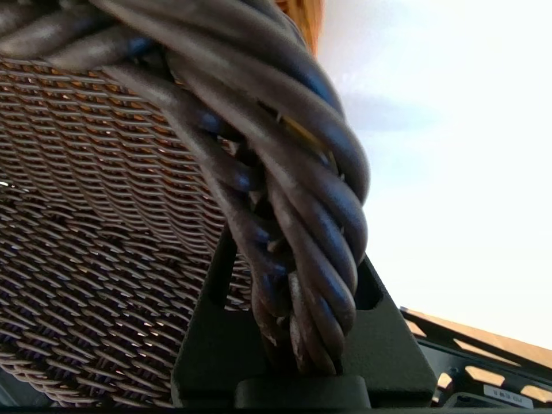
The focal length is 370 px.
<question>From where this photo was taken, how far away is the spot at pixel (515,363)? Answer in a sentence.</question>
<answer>The estimated depth of the spot at pixel (515,363) from the camera is 36.4 cm.</answer>
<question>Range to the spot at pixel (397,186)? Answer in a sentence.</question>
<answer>From the viewpoint of this photo, the spot at pixel (397,186) is 33.6 cm away.</answer>
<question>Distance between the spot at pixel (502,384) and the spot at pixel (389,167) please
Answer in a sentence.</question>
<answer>The spot at pixel (502,384) and the spot at pixel (389,167) sit about 23.4 cm from each other.</answer>
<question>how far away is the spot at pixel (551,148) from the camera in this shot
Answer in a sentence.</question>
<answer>In this image, the depth of the spot at pixel (551,148) is roughly 28.5 cm.</answer>
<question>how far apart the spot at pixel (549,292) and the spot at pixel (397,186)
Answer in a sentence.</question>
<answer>The vector from the spot at pixel (549,292) to the spot at pixel (397,186) has a length of 16.1 cm.</answer>
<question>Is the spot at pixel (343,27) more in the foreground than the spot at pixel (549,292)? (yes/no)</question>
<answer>yes</answer>
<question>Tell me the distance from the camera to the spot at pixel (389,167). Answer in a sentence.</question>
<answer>The image puts the spot at pixel (389,167) at a depth of 32.9 cm.</answer>
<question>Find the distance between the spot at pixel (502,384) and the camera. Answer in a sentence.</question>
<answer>The camera is separated from the spot at pixel (502,384) by 36.4 cm.</answer>
